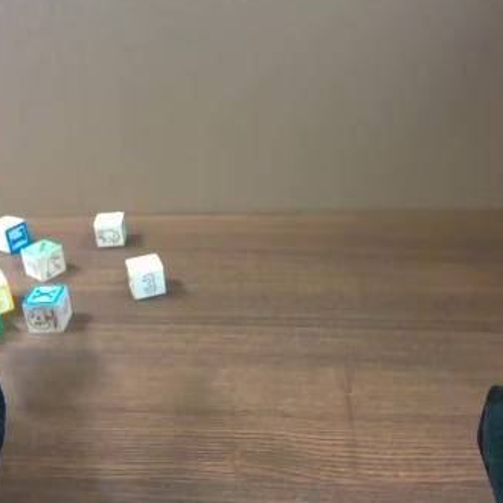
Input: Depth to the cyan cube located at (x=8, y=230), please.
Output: ~54.3 centimetres
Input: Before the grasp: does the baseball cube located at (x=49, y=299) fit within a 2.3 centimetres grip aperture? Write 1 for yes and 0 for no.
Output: 0
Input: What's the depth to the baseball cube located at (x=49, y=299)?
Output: ~41.2 centimetres
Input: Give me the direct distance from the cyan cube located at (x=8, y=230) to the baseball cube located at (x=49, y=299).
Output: ~17.3 centimetres
